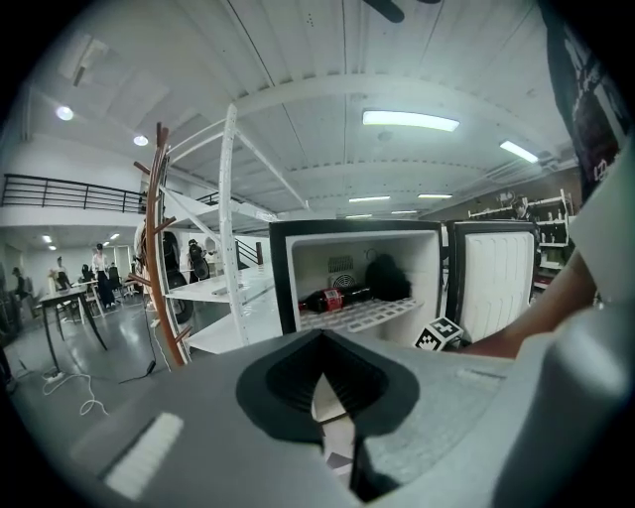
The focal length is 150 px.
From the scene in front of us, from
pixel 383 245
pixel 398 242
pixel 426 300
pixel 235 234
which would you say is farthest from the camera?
pixel 235 234

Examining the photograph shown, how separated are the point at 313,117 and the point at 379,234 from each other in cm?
215.3

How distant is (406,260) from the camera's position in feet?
1.392

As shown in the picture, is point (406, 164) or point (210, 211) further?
point (406, 164)

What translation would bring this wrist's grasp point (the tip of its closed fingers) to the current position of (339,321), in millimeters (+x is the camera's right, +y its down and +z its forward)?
(45, 105, 225)

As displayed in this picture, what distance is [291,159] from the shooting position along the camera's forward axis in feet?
8.261

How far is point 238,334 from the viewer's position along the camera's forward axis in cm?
57.6

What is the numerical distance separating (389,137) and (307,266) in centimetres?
206.1

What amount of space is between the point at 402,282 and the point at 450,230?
0.663ft

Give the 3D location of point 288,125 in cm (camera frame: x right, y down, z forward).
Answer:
(-39.6, -175.5, 163.0)

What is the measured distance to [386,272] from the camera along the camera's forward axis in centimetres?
44.5

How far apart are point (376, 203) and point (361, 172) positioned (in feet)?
6.947

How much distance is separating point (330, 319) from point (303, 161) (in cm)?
304.1

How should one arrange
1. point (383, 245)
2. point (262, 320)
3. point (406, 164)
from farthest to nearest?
1. point (406, 164)
2. point (262, 320)
3. point (383, 245)

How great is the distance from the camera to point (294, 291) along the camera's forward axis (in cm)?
22.1

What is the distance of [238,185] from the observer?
123.7 centimetres

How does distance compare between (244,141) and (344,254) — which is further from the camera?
(244,141)

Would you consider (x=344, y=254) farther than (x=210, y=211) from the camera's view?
No

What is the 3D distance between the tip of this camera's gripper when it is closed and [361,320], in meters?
0.261

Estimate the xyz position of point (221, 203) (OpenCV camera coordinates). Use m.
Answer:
(-0.402, -0.216, 0.549)

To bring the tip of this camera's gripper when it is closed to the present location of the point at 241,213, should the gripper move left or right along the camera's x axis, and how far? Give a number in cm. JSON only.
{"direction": "left", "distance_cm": 38.6}

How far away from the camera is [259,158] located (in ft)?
2.817

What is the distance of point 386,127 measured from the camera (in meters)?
1.676

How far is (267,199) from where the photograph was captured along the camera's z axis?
177.7cm

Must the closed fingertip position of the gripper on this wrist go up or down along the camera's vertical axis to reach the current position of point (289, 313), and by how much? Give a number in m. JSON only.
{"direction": "down", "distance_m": 0.034}

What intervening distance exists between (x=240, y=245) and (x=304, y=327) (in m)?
4.330

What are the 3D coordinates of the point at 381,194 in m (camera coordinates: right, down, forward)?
(2.039, -1.925, 4.379)
